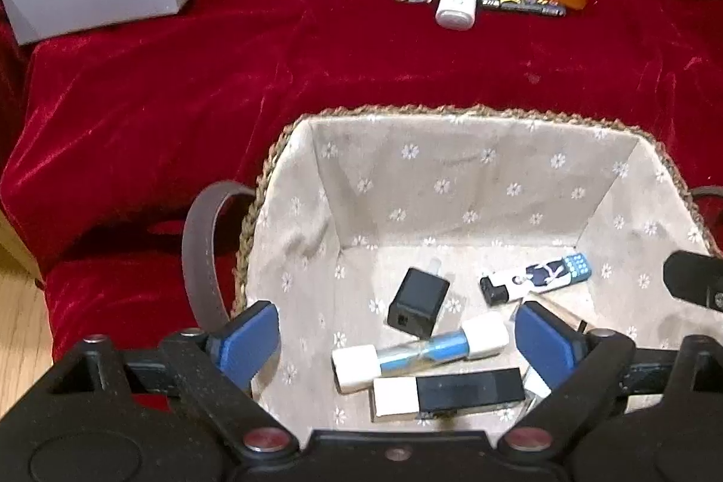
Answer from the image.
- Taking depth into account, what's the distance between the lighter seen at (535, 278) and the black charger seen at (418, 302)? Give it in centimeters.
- About 8.2 centimeters apart.
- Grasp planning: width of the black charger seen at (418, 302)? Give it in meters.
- I'd say 0.025 meters.
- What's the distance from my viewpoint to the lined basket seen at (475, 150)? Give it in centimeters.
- Depth: 25.2 centimeters.
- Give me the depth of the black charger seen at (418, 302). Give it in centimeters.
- Its depth is about 23.4 centimeters.
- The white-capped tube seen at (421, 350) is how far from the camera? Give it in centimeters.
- It's 23.1 centimeters away.
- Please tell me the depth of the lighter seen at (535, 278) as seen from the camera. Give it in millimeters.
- Looks like 269 millimeters.
